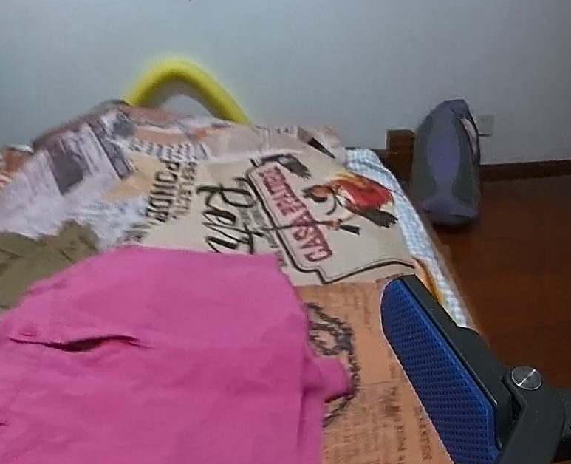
- Of the two, the spot at (x=151, y=425) and the point at (x=276, y=270), which is closest to the camera?
- The spot at (x=151, y=425).
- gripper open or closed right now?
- It looks open, though only one finger is in view.
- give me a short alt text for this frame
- A pink garment lies on a bed with a printed cover, with a blue-padded gripper finger at the lower right.
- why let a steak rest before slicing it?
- Resting helps the meat hold on to its juices instead of losing them on the cutting board.
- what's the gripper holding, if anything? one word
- Nothing
